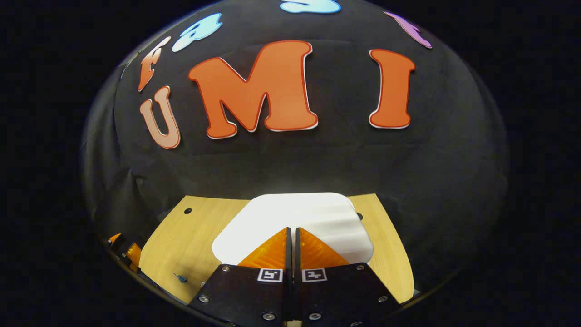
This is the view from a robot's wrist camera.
the spot at pixel <219, 207> z-depth (millimeters)	646
distance camera to the spot at pixel <278, 76> (millimeters)	317
distance from camera to the spot at pixel <382, 165> (millimeters)	504
